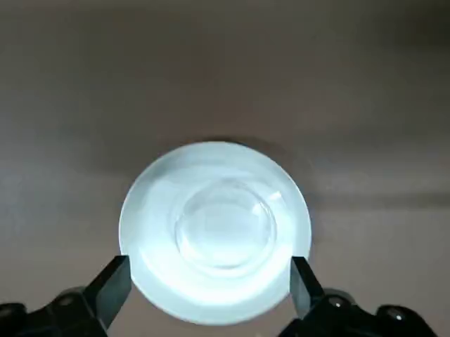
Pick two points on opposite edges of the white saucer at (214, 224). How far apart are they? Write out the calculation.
True size ≈ 18.7 cm
Opposite edges: (169, 314), (257, 152)
Size in pixels = √((257 − 169)² + (314 − 152)²) = 184 px
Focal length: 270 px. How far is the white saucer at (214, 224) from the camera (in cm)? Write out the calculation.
Distance = focal length × true size / size in pixels = 270 × 18.7 / 184 = 27.4 cm
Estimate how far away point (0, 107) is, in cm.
26.3
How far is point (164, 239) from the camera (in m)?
0.281
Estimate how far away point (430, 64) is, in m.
0.259
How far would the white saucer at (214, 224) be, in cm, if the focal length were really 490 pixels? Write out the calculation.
Distance = focal length × true size / size in pixels = 490 × 18.7 / 184 = 49.8 cm
